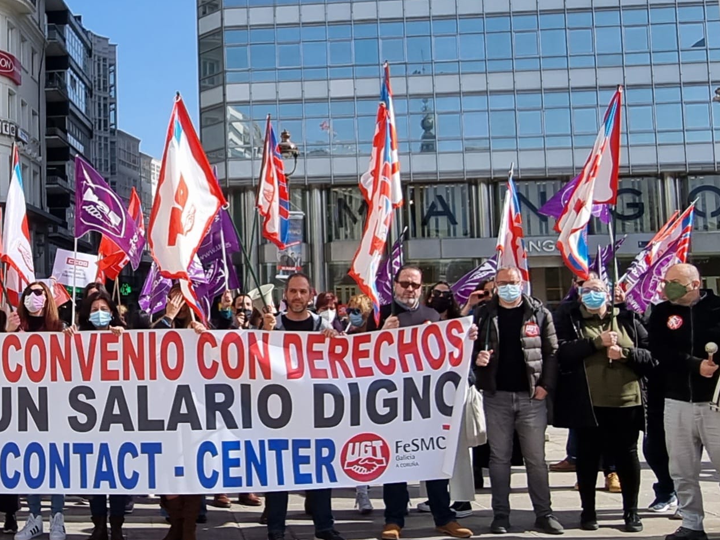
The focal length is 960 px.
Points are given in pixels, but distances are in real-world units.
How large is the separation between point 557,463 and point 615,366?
3.28 m

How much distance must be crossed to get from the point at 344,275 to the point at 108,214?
31443 millimetres

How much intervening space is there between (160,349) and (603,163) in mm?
4749

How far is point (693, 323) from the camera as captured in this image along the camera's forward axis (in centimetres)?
657

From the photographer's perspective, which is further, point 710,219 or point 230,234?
point 710,219

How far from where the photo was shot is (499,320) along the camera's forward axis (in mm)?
7334

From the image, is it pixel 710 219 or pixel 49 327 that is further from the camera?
pixel 710 219

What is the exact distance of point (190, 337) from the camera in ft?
22.6

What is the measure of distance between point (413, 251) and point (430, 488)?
34.1 metres

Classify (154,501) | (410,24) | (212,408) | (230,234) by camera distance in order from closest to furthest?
(212,408) → (154,501) → (230,234) → (410,24)

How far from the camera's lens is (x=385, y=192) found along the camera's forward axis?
313 inches

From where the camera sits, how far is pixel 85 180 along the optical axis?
33.3 feet

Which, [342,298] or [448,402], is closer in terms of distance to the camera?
[448,402]

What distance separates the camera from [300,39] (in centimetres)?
3949

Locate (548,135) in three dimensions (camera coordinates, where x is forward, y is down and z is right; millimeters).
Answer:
(39506, -5497, 7679)

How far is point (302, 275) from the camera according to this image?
7229mm

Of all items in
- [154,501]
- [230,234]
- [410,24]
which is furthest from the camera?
[410,24]

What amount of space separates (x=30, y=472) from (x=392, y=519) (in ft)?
8.62

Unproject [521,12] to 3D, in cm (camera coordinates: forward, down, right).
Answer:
(3956, -1052, 659)

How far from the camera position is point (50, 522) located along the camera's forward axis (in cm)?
733

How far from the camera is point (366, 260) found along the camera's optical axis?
742 centimetres

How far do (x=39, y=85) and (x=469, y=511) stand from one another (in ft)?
175

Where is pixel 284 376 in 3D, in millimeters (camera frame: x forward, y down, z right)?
(6937, 768, -542)
